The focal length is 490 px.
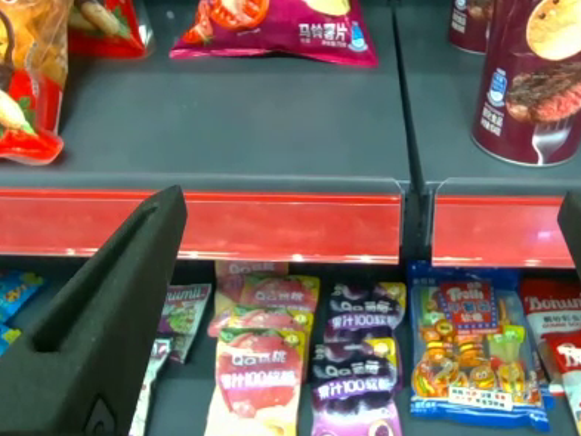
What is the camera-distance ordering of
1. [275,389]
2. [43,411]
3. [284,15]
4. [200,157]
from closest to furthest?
[43,411]
[200,157]
[284,15]
[275,389]

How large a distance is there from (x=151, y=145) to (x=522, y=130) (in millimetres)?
207

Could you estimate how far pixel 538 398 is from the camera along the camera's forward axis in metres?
0.549

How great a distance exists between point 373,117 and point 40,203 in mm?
191

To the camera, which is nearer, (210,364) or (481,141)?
(481,141)

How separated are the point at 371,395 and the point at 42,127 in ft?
1.526

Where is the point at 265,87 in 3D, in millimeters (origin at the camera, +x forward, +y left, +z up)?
(331, 16, 88)

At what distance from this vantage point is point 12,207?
0.256 metres

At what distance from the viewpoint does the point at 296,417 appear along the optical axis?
57.3 centimetres

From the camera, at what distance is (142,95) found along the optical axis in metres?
0.324

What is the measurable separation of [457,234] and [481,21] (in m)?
0.201

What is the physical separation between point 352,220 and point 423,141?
0.086m

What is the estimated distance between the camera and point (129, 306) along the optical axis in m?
0.094

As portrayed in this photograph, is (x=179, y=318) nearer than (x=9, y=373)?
No

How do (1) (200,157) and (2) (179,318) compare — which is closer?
(1) (200,157)

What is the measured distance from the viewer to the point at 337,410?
1.870 ft

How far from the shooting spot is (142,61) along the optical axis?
0.364 meters

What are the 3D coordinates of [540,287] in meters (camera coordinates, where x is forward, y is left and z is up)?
(0.651, -0.353, -0.098)

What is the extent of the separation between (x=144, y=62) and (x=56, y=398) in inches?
13.05

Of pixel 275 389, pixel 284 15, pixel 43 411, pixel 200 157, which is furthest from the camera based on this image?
pixel 275 389

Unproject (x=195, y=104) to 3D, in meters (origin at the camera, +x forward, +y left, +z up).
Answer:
(0.314, 0.059, 0.072)

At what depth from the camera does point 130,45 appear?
1.218 feet

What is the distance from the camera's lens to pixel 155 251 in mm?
108
